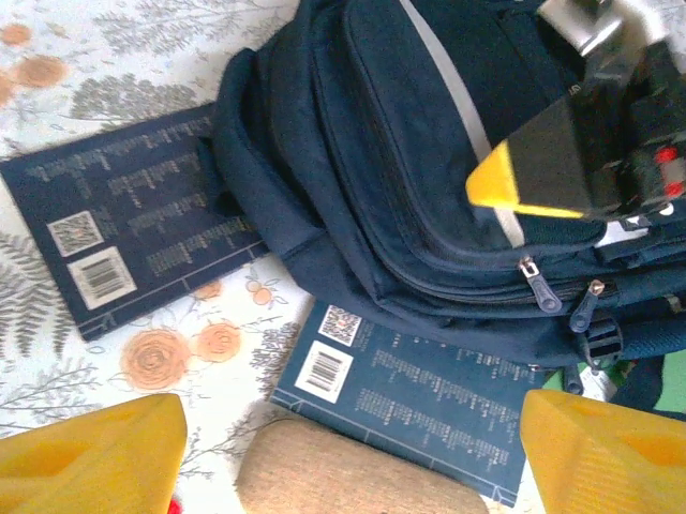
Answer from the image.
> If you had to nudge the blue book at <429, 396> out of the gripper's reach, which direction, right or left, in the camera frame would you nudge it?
right
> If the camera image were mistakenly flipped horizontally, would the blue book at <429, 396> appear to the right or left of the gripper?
left
